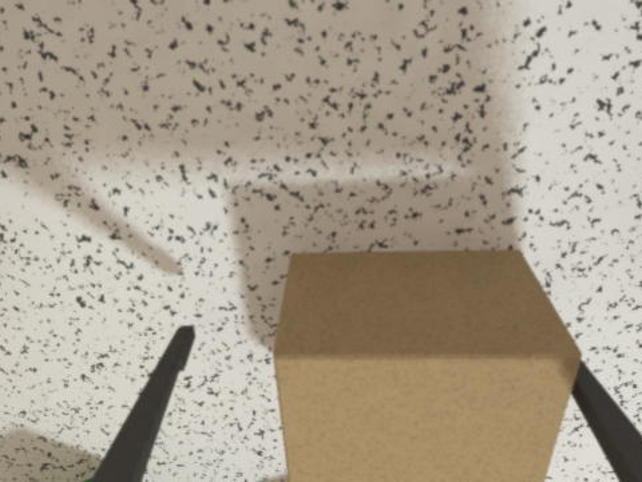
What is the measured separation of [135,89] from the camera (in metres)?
0.14

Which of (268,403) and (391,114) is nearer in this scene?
(391,114)

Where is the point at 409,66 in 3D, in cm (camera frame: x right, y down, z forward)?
(2.4, -4.6, 13.0)

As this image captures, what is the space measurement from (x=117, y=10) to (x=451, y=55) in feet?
0.29

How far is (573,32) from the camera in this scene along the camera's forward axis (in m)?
0.12

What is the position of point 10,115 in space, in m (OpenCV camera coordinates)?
(-0.090, -0.036, 0.141)

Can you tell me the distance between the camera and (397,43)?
0.418ft

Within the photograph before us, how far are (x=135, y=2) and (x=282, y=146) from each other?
0.05 m

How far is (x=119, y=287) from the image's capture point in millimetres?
171

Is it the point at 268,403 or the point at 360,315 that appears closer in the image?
the point at 360,315

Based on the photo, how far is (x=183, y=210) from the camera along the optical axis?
15.5cm

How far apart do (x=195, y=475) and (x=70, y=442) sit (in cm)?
5.7

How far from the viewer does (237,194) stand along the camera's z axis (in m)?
0.15

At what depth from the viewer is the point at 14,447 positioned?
0.22 m

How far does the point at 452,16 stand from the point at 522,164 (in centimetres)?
4.6

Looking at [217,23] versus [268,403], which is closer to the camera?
[217,23]

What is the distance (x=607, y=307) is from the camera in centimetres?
16.6
